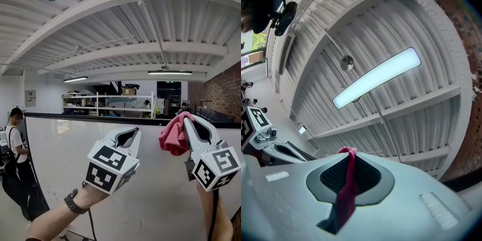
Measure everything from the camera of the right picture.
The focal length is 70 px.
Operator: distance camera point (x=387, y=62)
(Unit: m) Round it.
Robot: 0.52 meters
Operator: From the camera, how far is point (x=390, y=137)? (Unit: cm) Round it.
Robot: 123 centimeters
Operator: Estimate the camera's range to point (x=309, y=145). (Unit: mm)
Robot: 3191 millimeters
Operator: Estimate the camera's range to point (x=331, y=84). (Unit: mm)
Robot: 1266 millimeters
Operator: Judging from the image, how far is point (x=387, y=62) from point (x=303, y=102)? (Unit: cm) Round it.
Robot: 259 centimeters
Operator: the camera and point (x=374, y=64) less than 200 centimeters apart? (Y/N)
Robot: Y
